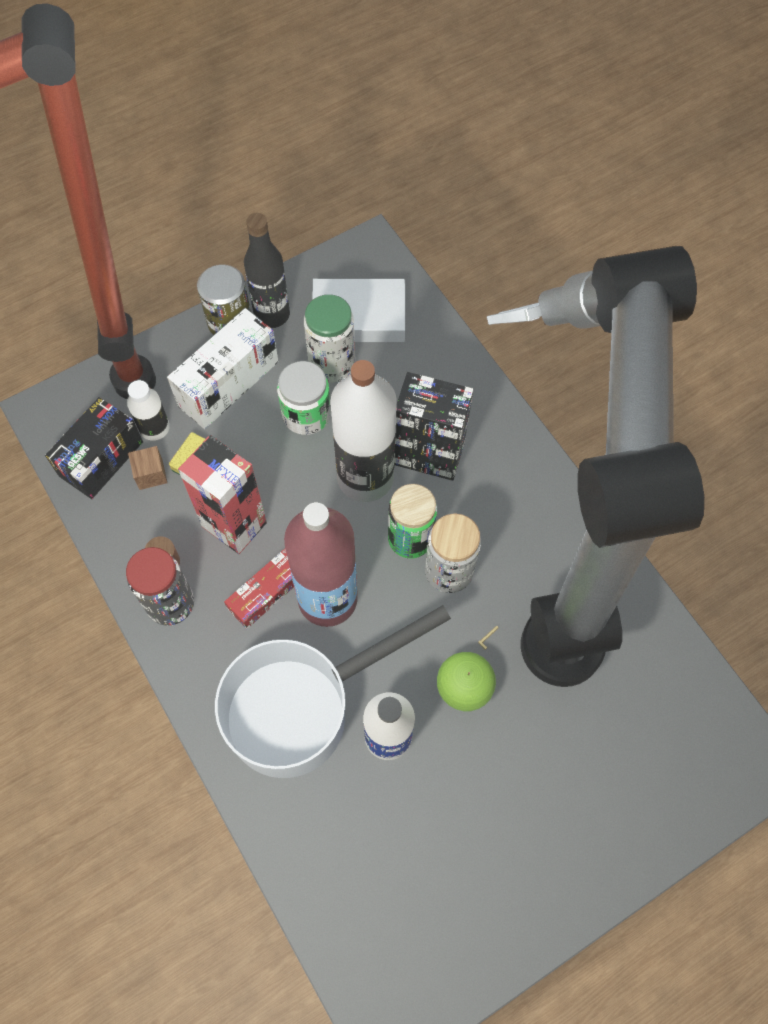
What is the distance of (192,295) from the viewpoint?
2501mm

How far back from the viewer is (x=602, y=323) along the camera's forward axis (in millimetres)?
1236

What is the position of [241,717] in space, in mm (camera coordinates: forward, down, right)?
(1406, 286, -198)

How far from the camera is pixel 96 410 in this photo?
1.515 metres

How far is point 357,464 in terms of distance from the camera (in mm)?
1424

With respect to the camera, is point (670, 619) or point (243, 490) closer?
point (243, 490)

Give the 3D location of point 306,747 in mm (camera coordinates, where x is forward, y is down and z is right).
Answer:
(1390, 324, -107)

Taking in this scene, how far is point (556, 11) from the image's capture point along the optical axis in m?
2.895

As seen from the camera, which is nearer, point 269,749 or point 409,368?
point 269,749

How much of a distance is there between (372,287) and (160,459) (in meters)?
0.447

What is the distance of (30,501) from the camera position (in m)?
2.278

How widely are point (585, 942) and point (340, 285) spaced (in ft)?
3.426

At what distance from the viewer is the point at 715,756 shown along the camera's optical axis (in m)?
1.393

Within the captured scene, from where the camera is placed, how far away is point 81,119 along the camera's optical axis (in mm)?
1107

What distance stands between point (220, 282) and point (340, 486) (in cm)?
36.9

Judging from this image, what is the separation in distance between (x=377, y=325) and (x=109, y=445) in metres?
0.463

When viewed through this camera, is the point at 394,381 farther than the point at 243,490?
Yes
